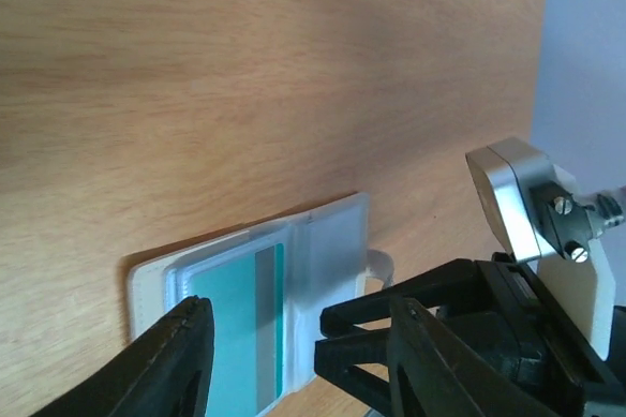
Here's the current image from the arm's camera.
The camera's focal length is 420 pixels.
Operator: Please report the distance between the lens and the teal credit card.
(1) 40 mm (2) 86 mm (3) 186 mm
Robot: (3) 186 mm
Operator: Please say if the teal credit card is on the left or right of the tool.
(1) right (2) left
Robot: (2) left
